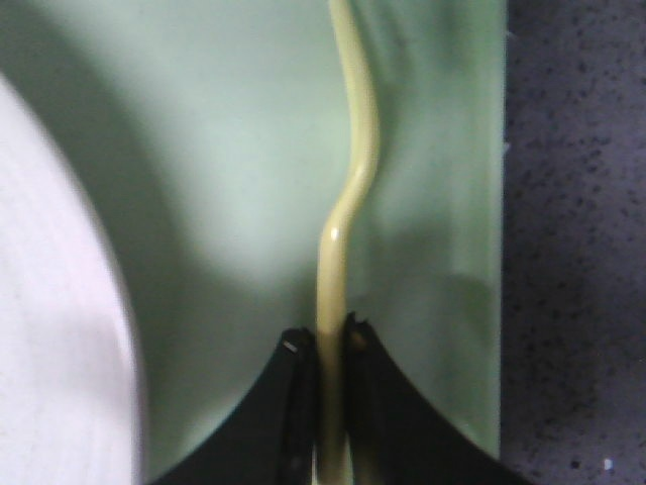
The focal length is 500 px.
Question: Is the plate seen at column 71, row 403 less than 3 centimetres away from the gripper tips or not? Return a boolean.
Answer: false

